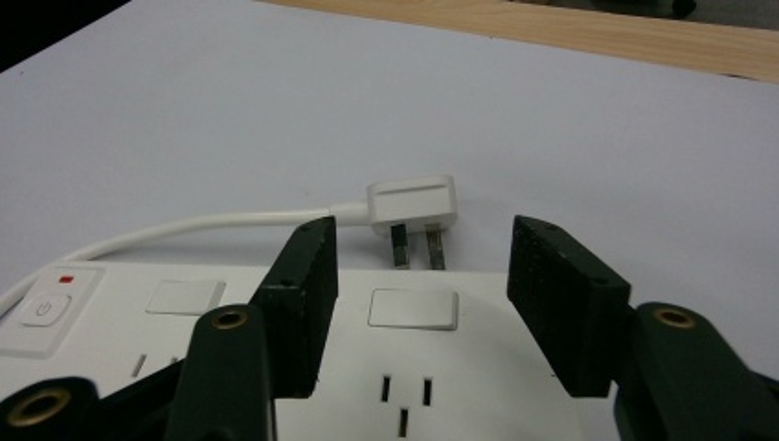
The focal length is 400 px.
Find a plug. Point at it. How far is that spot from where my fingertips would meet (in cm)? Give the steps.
Where the fingertips would meet: pixel (420, 243), depth ≈ 11.2 cm
Plug: pixel (412, 204), depth ≈ 15.5 cm
Forward = object depth - fingertip depth = 15.5 - 11.2 = 4.3 cm
Right of the fingertips ≈ 0.0 cm
Down from the fingertips ≈ -1.2 cm
Total distance = √(forward² + right² + down²) = √(4.3² + 0.0² + (-1.2)²) = 4.5 cm
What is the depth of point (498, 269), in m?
0.168
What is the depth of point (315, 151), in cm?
23.3
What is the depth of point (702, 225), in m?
0.167
